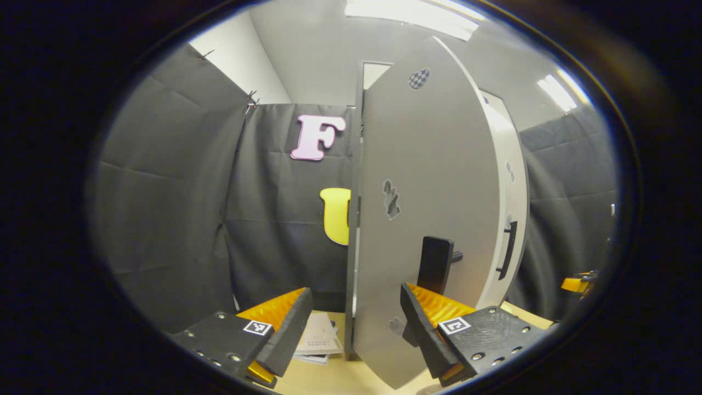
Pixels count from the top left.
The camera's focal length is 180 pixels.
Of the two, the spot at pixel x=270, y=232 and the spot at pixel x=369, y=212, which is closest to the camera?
spot at pixel x=369, y=212
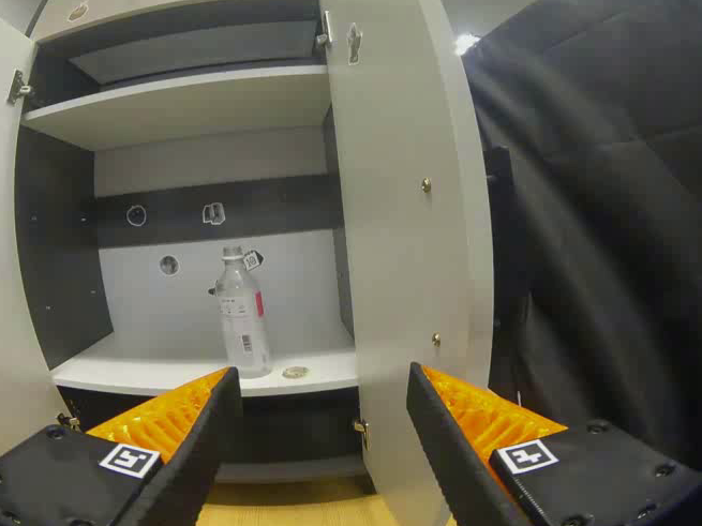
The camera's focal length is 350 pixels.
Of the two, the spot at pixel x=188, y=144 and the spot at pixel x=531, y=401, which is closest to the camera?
spot at pixel x=188, y=144
